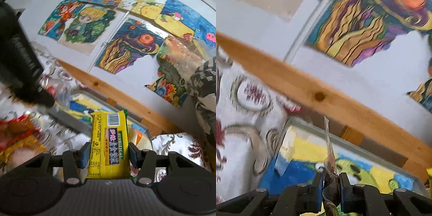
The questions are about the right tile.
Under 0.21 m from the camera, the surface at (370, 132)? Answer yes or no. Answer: No
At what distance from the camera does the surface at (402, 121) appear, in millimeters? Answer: 494 mm
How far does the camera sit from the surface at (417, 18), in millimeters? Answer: 435 mm
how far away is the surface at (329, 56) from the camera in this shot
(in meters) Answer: 0.43 m
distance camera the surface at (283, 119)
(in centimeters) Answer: 29 cm
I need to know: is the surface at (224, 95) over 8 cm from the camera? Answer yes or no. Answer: Yes
